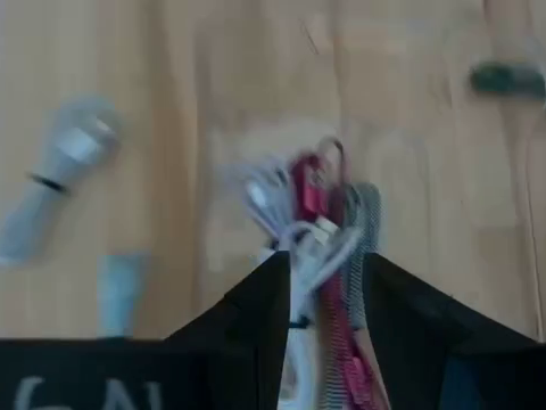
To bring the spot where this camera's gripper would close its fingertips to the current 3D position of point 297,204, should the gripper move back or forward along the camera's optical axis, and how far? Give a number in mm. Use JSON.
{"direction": "forward", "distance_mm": 131}

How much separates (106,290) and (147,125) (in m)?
0.11

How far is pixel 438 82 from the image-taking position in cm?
28.8

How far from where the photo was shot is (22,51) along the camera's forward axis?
261 mm

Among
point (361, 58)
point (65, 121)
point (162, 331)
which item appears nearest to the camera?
point (162, 331)

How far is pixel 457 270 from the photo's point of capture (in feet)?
0.85

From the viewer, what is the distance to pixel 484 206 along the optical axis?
271 millimetres

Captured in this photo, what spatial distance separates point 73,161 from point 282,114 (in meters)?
0.14

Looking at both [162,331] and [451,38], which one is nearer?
[162,331]

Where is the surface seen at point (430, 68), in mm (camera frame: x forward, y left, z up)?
(290, -128, 110)

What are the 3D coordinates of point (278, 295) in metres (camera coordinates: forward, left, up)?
(0.077, -0.001, -0.019)

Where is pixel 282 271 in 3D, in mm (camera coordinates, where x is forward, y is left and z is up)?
(90, -3, -16)

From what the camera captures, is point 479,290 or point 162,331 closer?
point 162,331

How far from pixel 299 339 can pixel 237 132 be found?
146 millimetres

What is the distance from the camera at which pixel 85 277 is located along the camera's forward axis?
0.770 ft

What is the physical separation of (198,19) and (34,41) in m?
0.11

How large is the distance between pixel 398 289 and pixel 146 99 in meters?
0.24

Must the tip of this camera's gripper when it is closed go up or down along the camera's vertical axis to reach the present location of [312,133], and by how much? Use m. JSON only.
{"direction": "up", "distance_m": 0.072}

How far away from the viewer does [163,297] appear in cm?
23.7

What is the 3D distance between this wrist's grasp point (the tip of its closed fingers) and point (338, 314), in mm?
132

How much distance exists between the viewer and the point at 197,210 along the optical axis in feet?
0.82

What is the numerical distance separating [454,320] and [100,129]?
0.25 m

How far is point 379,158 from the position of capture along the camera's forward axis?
270 millimetres

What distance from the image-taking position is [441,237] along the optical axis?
10.35 inches

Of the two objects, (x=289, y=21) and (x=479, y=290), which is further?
(x=289, y=21)

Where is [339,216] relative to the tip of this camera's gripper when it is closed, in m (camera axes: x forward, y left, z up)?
(0.137, -0.027, 0.012)

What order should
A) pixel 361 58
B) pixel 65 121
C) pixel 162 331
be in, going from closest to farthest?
1. pixel 162 331
2. pixel 65 121
3. pixel 361 58
